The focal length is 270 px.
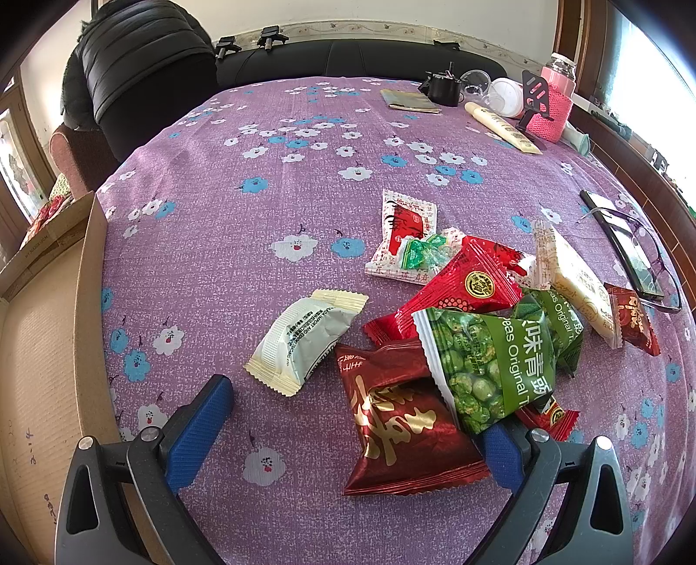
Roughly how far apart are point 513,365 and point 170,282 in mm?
184

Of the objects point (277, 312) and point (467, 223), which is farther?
point (467, 223)

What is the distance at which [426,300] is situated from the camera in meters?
0.109

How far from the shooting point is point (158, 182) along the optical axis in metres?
0.215

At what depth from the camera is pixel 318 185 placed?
0.194m

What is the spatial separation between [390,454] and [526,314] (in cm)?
6.7

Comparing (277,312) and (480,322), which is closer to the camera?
(480,322)

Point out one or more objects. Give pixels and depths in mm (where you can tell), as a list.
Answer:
- pink bottle (555,101)
- phone (627,243)
- purple flowered cloth (260,208): 180 mm
- dark red packet (400,421): 77 mm
- pale packet (300,343): 106 mm

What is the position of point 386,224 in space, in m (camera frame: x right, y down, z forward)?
(0.025, -0.044, 0.150)

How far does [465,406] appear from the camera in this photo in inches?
2.86

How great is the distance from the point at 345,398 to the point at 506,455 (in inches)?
2.75

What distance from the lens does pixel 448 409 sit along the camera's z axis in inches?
3.07

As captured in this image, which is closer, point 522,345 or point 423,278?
point 522,345

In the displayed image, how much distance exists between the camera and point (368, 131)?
25.2 centimetres

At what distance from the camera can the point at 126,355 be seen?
0.381 feet

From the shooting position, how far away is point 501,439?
66 mm

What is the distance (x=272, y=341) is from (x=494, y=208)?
0.195m

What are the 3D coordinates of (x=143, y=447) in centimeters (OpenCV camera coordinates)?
(-6.2, 4.5, 5.5)
